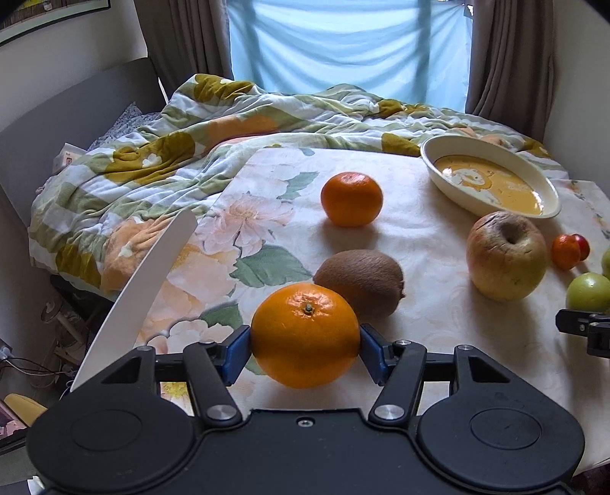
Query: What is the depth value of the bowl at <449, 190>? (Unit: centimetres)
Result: ~26.3 centimetres.
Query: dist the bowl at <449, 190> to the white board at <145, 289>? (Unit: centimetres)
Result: ~30.2 centimetres.
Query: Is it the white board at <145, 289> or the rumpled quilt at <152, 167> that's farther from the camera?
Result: The rumpled quilt.
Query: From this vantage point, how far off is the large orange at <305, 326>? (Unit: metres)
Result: ~0.122 metres.
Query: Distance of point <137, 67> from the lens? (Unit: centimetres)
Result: ~102.2 centimetres.
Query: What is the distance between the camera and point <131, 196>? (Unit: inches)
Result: ~26.8 inches.
